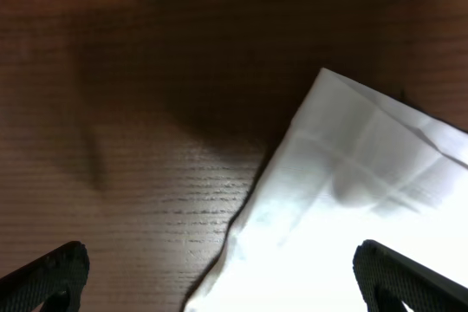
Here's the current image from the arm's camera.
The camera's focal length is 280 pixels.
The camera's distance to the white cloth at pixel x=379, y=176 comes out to 4.4 in.
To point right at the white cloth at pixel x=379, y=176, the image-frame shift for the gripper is up.
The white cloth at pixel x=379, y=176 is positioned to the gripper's right.
